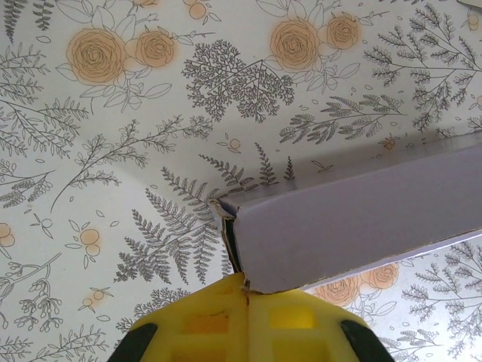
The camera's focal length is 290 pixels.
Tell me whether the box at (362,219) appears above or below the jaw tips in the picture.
Above.

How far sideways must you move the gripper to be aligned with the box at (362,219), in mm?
Right by 35 millimeters.

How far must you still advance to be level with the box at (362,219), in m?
0.008 meters.

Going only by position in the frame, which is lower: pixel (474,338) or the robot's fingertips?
Pixel (474,338).

